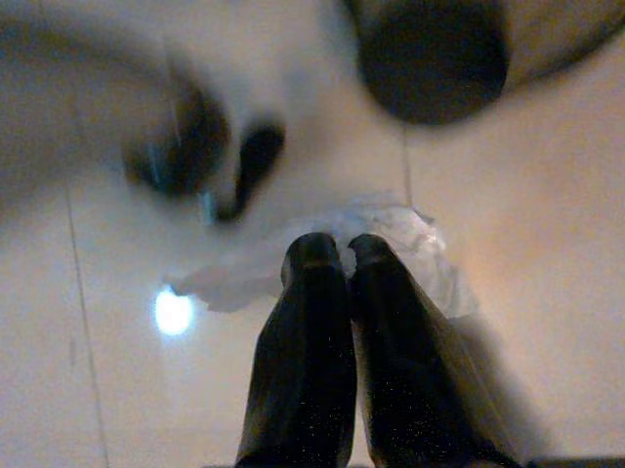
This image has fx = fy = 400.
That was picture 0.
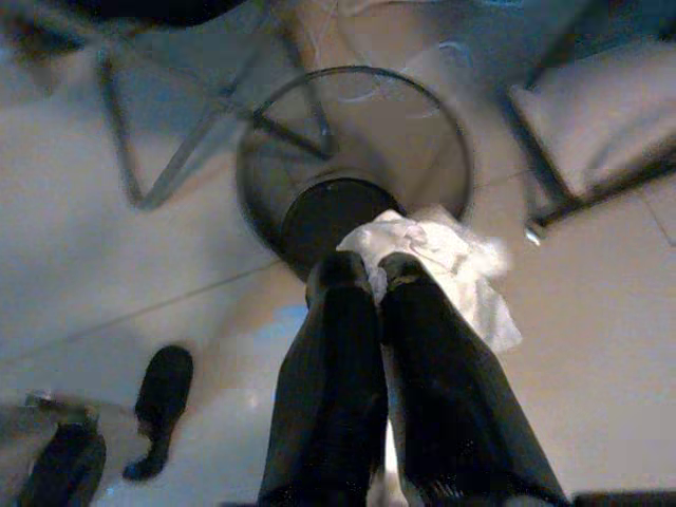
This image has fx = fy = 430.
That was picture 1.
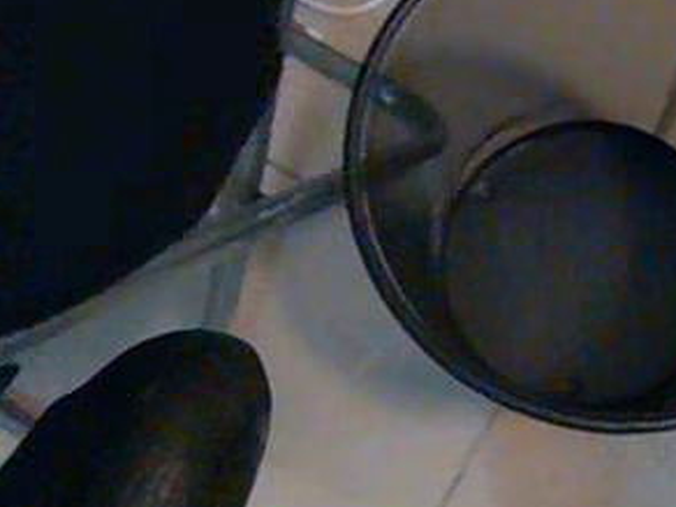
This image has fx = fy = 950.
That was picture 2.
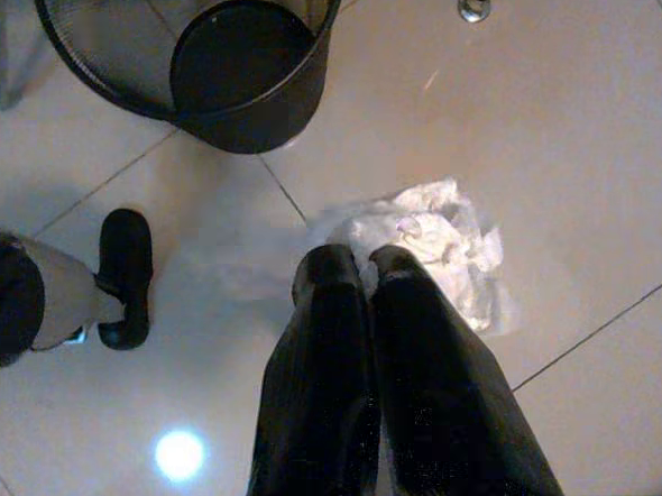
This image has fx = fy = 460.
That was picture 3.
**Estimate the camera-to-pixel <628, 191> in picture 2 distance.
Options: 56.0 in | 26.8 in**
26.8 in

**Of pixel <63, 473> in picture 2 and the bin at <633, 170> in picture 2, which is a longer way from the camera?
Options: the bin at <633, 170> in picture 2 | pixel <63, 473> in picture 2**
the bin at <633, 170> in picture 2

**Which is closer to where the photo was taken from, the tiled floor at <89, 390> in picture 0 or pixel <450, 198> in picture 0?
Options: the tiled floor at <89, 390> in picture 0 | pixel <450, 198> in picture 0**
pixel <450, 198> in picture 0

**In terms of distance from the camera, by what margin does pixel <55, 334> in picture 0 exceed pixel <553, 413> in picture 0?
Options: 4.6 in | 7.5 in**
4.6 in

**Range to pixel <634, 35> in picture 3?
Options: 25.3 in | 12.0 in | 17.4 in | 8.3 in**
25.3 in

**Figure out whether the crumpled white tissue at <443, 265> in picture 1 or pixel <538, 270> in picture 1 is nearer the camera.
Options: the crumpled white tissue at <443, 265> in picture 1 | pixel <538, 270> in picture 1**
the crumpled white tissue at <443, 265> in picture 1

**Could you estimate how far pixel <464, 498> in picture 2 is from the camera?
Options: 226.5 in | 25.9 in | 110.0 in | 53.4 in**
25.9 in

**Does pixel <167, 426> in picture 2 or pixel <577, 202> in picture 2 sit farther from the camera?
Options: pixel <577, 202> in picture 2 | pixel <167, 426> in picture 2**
pixel <577, 202> in picture 2

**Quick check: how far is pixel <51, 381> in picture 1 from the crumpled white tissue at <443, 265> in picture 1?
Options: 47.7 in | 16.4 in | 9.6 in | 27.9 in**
27.9 in

